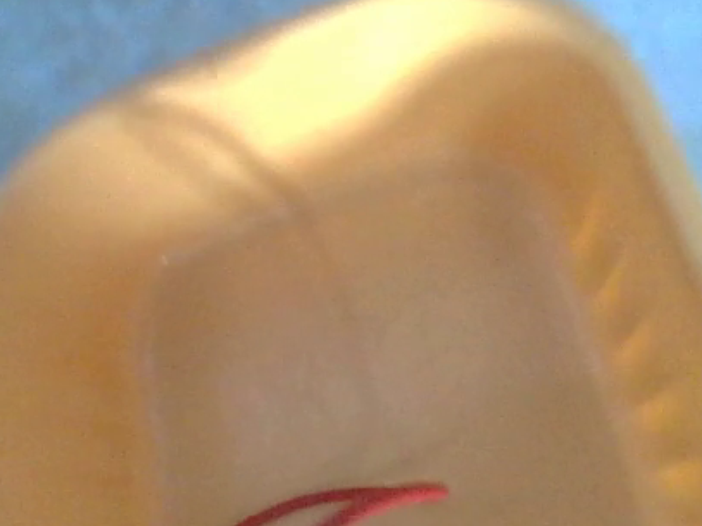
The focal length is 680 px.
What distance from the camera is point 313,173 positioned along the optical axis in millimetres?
206

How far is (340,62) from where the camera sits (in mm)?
172

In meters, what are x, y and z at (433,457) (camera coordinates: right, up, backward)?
(0.022, -0.052, -0.180)

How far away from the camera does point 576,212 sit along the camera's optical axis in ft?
0.602

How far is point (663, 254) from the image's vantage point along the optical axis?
0.133 metres

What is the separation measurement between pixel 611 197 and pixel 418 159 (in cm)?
6.5

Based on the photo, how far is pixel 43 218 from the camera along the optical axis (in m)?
0.173

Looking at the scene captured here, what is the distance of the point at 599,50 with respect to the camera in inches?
5.41

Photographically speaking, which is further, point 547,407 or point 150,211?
point 150,211

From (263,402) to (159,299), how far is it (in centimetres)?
5.0

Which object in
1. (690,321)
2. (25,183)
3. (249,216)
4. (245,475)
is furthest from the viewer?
(249,216)

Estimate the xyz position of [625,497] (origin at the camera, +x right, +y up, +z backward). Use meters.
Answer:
(0.067, -0.057, -0.165)

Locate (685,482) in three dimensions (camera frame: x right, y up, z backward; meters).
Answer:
(0.077, -0.050, -0.157)

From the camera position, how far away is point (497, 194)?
19.8 cm

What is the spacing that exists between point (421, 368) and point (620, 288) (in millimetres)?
55

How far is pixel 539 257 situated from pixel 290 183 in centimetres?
7.5

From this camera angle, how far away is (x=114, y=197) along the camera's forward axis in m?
0.185

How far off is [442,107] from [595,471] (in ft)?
0.335

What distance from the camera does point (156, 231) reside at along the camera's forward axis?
0.206m

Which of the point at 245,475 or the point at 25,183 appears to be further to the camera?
the point at 245,475

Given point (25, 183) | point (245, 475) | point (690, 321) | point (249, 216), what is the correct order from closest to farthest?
point (690, 321), point (25, 183), point (245, 475), point (249, 216)
